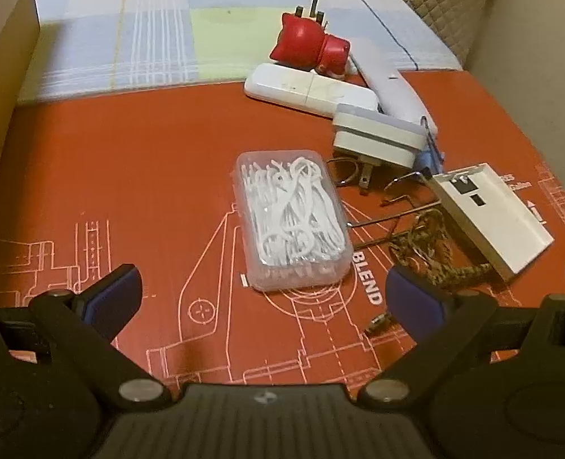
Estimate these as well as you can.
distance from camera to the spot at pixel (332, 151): 0.318 metres
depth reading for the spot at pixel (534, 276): 0.274 metres
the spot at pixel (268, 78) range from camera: 0.336 metres
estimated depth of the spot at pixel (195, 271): 0.246 metres
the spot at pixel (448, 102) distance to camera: 0.378 metres
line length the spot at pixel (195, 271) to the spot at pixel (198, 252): 0.013 metres
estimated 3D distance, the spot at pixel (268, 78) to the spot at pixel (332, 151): 0.085 metres
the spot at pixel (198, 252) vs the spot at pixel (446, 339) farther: the spot at pixel (198, 252)
